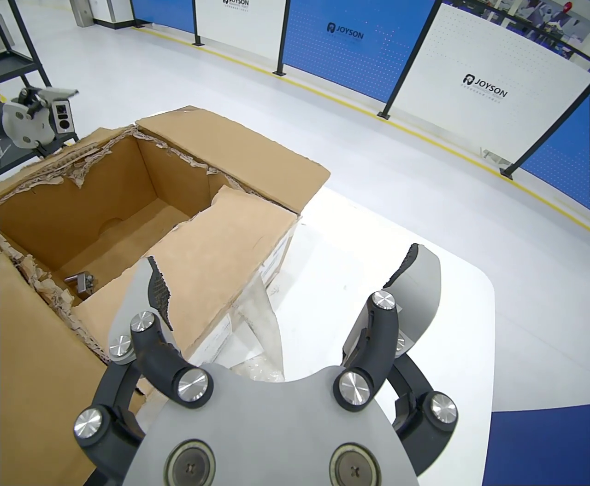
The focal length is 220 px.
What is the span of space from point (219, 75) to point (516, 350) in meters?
3.419

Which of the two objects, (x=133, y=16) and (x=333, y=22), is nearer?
(x=333, y=22)

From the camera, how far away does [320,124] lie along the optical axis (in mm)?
2129

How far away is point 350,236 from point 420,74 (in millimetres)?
2592

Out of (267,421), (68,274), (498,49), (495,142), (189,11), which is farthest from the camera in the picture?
(189,11)

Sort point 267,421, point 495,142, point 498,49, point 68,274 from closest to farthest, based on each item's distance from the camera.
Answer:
point 267,421
point 68,274
point 498,49
point 495,142

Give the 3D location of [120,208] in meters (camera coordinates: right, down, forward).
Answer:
(-0.279, -0.060, 0.405)

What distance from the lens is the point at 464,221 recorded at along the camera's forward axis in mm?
1621

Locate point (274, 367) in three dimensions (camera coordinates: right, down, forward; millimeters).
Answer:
(-6, 182, 329)

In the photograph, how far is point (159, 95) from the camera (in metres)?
2.069

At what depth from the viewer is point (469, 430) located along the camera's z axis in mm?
310

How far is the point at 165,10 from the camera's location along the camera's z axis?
9.430 ft

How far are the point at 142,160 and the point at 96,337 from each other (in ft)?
0.999

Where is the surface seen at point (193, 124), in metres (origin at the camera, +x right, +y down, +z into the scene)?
(-0.136, -0.189, 0.361)

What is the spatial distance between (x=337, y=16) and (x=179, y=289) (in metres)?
3.023

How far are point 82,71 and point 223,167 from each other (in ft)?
10.182

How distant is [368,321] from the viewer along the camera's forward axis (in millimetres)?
75

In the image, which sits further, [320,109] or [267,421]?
[320,109]

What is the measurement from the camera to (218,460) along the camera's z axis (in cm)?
5.0

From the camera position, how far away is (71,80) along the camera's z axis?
2034mm

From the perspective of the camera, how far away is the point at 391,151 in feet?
6.668

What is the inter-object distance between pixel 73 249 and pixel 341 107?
2.753 metres

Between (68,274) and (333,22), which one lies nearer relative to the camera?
(68,274)
